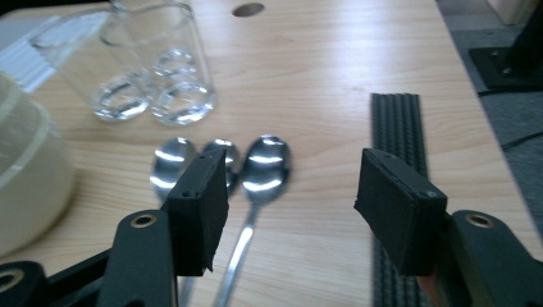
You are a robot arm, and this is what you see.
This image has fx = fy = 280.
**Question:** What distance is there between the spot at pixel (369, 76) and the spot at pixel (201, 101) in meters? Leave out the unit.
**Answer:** 0.163

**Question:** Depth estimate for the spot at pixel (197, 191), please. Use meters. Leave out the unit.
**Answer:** 0.073

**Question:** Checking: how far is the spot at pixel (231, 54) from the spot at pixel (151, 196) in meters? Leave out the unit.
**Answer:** 0.200

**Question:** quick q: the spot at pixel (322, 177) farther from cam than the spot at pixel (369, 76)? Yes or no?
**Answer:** no

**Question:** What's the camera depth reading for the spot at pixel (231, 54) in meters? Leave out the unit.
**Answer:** 0.336

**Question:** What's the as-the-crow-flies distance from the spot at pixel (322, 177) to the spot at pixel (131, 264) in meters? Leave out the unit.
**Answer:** 0.162

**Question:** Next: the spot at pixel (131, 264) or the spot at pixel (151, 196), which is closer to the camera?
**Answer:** spot at pixel (131, 264)

